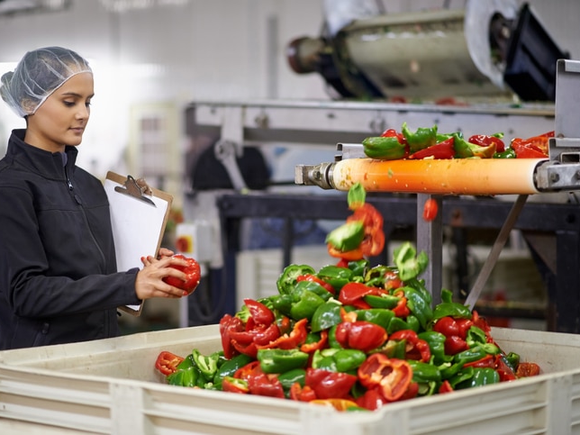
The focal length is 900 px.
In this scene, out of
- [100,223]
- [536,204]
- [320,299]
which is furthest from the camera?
[536,204]

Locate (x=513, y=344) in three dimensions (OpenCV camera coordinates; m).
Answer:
(0.61, 0.35, 2.48)

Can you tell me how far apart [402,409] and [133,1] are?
35.9ft

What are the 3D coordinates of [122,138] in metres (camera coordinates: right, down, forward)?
(-2.30, -1.08, 12.36)

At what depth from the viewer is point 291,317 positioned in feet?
6.88

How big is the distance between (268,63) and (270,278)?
15.8 feet

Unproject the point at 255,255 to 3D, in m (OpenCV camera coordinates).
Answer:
(-0.24, 0.27, 6.38)

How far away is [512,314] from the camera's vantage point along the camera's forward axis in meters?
4.72

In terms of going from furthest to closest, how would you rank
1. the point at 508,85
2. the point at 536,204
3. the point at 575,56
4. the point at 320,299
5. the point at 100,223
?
1. the point at 575,56
2. the point at 508,85
3. the point at 536,204
4. the point at 100,223
5. the point at 320,299

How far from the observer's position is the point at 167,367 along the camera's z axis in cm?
235

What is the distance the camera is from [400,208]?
4053 millimetres

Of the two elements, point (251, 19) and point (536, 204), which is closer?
point (536, 204)

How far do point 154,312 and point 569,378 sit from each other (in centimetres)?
819

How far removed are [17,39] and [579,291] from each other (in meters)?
10.9

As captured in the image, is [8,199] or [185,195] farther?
[185,195]

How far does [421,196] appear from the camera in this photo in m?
2.40

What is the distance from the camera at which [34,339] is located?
238cm

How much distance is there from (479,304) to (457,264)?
78 centimetres

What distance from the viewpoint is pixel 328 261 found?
6404 millimetres

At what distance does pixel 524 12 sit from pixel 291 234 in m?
1.75

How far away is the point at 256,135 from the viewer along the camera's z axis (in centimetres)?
501

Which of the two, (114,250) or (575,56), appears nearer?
(114,250)

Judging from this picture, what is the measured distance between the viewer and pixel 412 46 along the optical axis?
5.00m
